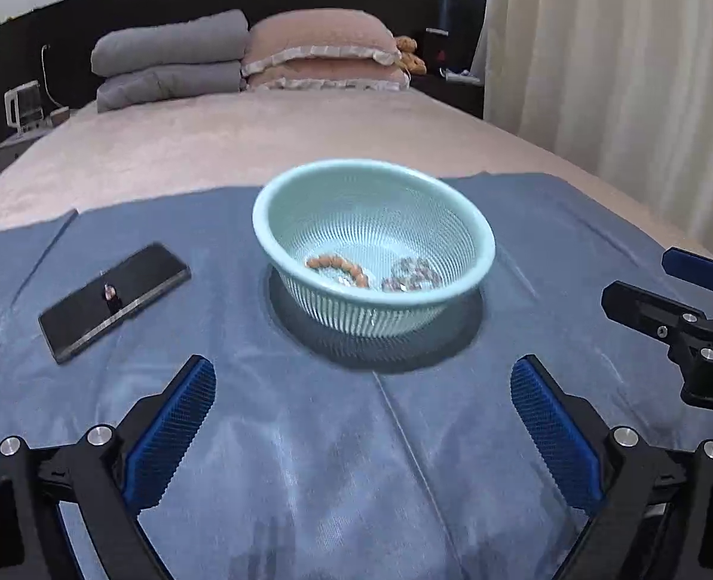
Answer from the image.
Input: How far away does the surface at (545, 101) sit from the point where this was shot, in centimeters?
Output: Approximately 123.1 centimeters.
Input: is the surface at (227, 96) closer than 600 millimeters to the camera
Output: No.
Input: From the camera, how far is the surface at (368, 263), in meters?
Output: Approximately 0.395 meters.
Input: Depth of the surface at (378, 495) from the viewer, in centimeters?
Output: Approximately 21.3 centimeters.
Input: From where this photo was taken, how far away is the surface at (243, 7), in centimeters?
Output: Approximately 120.3 centimeters.
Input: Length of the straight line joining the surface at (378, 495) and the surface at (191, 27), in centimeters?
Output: Approximately 145.1 centimeters.
